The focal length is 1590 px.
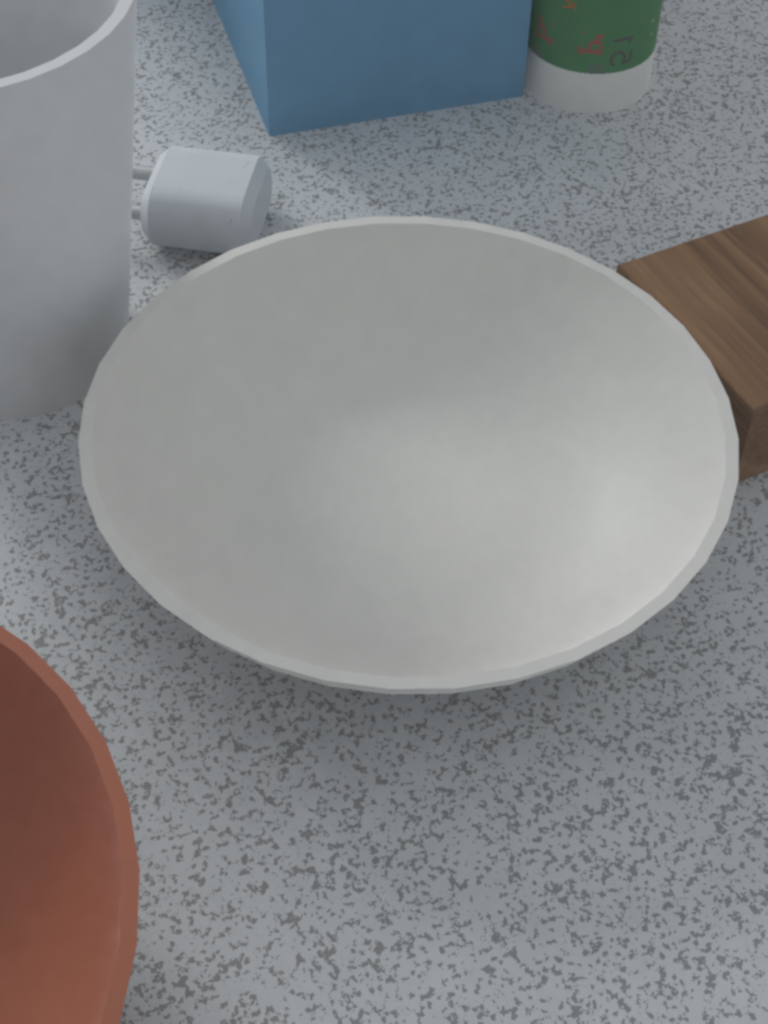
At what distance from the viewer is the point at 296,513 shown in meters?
0.400

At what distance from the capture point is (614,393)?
16.27 inches

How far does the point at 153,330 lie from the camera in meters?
0.404

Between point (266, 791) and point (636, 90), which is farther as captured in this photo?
point (636, 90)

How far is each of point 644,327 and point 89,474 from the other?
14.7 centimetres

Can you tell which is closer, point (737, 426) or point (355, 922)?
point (355, 922)

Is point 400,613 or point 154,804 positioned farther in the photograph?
point 400,613

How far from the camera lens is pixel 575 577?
38.4cm

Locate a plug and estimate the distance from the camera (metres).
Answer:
(203,199), 0.460 metres

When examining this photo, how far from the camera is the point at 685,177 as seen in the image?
0.502 m

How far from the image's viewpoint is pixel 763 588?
39.1cm

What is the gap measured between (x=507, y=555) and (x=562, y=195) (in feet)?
0.500

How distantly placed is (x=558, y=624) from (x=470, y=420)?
0.076m

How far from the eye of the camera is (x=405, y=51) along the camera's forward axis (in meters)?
0.504

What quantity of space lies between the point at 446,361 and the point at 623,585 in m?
0.093

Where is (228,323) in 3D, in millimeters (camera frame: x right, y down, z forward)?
(-41, -50, 420)

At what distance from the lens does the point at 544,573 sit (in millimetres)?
388

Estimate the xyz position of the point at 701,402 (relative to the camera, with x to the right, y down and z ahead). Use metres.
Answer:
(0.078, -0.027, 0.391)
